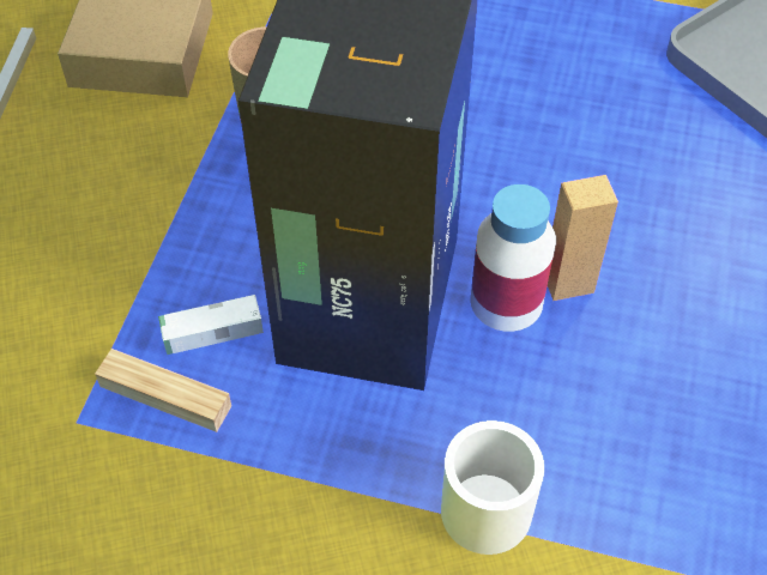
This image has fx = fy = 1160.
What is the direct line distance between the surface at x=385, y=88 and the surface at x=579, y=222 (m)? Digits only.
0.177

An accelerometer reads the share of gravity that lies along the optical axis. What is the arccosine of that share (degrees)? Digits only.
35

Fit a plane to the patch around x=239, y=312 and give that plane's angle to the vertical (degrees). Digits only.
90

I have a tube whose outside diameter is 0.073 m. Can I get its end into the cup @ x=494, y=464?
nope

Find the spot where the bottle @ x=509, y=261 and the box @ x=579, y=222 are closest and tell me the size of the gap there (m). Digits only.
0.005

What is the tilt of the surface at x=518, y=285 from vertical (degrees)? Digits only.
0

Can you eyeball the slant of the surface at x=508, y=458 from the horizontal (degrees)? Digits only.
90

